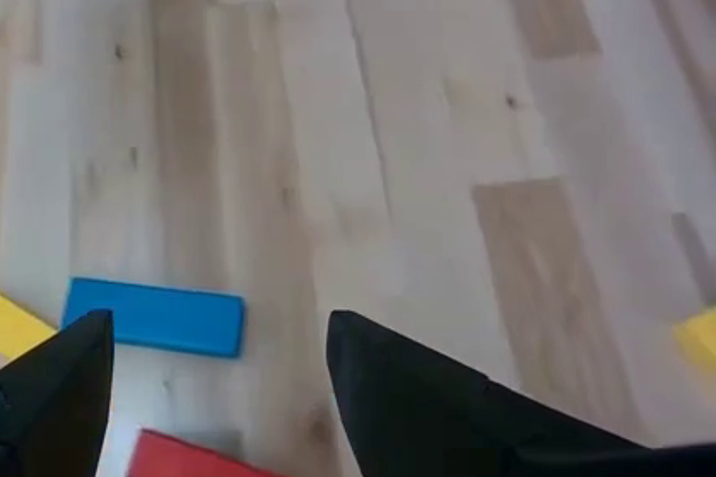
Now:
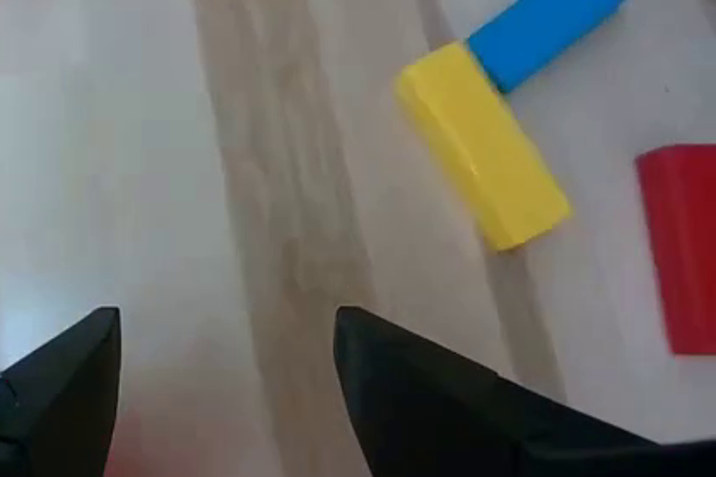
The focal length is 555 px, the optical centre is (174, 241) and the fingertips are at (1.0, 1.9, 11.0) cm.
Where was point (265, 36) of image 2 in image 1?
[547, 276]
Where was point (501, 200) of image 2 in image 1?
out of view
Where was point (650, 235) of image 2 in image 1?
out of view
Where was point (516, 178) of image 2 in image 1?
out of view
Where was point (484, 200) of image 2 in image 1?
out of view
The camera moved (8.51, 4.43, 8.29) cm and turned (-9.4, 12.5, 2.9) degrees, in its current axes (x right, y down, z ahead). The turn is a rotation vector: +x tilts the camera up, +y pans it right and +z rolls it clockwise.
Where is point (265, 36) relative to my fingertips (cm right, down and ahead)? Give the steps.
In image 1: (547, 276)
Lens distortion: small
With the camera's turn undone = (547, 276) rotated by (9.4, -12.5, -2.9) degrees = (392, 171)
Parallax in y = 171 − 36 = 135 px
Pixels from centre = 171 − 241 = -70 px
Depth = (focal length × move down − pixels from centre × move ahead) ÷ parallax = (555 × 4.43 − (-70) × 8.29) ÷ 135 = (2458.65 − (-580.3)) ÷ 135 = 3038.95 ÷ 135 = 22.5 cm
Right of the camera = (x − centre x) × depth ÷ focal length = (265 − 174) × 22.5 ÷ 555 = 3.7 cm
Down from the camera = (y − centre y) × depth ÷ focal length = (36 − 241) × 22.5 ÷ 555 = -8.3 cm
Offset = (right, down, depth) − fingertips = (3.7, -8.3, 22.5) − (1.0, 1.9, 11.0) = (2.7, -10.2, 11.5) cm
Between the fingers? no
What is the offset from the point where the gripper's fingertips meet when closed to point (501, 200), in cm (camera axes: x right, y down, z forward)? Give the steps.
In image 1: out of view, so can't triangulate
Depth ≈ 19.1 cm
Right of the camera = (x − centre x) × depth ÷ focal length = (501 − 174) × 19.1 ÷ 555 = 11.3 cm
Down from the camera = (y − centre y) × depth ÷ focal length = (200 − 241) × 19.1 ÷ 555 = -1.4 cm
Offset = (right, down, depth) − fingertips = (11.3, -1.4, 19.1) − (1.0, 1.9, 11.0) = (10.3, -3.3, 8.1) cm
Between the fingers? no
